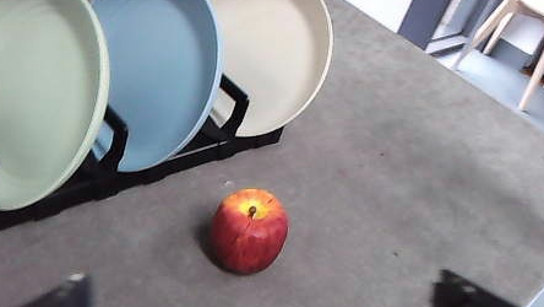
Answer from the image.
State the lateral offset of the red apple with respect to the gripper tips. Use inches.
0.5 inches left.
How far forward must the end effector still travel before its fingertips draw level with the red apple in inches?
13.4 inches.
